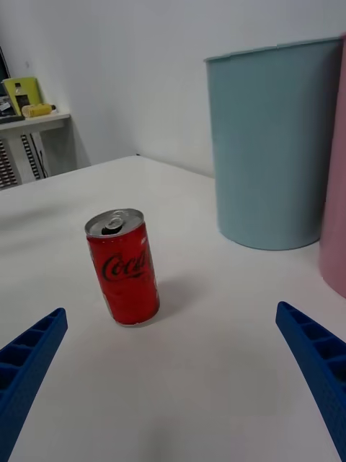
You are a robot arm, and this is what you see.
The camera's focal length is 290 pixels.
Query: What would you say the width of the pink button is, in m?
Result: I can't spot any pink button.
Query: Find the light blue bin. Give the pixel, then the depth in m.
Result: (274, 144), 0.295 m
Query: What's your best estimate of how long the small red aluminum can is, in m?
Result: 0.111 m
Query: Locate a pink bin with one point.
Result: (336, 224)
